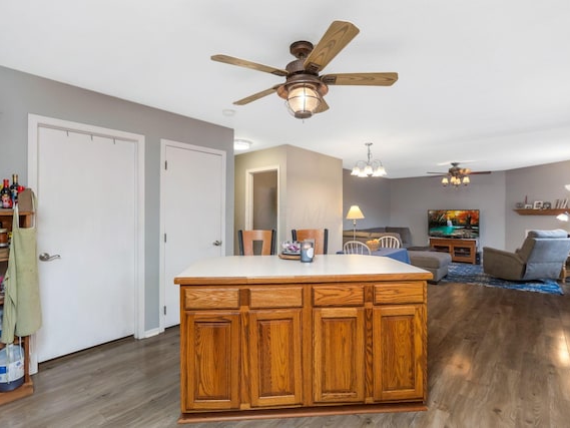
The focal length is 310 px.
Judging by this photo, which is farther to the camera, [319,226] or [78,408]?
[319,226]

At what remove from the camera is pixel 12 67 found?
7.62ft

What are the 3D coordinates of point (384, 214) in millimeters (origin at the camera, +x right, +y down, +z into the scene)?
(3009, 1, 9344)

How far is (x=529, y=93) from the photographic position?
2754 mm

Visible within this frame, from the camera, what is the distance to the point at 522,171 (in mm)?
7271

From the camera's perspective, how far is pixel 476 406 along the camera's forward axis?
2003 millimetres

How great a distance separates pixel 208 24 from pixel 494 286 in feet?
18.7

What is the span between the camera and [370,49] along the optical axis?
206 centimetres

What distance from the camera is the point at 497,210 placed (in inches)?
306

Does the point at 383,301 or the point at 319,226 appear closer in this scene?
the point at 383,301

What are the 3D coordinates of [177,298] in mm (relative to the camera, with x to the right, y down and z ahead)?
(-1187, 934, 3432)

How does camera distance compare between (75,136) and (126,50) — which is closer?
(126,50)

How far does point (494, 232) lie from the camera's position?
7.80 m

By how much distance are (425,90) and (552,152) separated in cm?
444

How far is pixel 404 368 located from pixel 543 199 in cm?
708

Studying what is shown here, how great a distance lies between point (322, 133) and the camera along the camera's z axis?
13.7ft

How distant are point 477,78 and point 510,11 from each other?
2.87 ft

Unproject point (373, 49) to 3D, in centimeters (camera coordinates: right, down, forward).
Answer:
(59, -109, 206)

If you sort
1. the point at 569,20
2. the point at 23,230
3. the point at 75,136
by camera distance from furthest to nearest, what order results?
the point at 75,136, the point at 23,230, the point at 569,20

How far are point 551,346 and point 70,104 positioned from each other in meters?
4.83

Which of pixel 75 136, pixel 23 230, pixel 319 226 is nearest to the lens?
pixel 23 230

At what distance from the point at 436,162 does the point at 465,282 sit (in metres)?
2.48

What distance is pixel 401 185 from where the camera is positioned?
940 cm
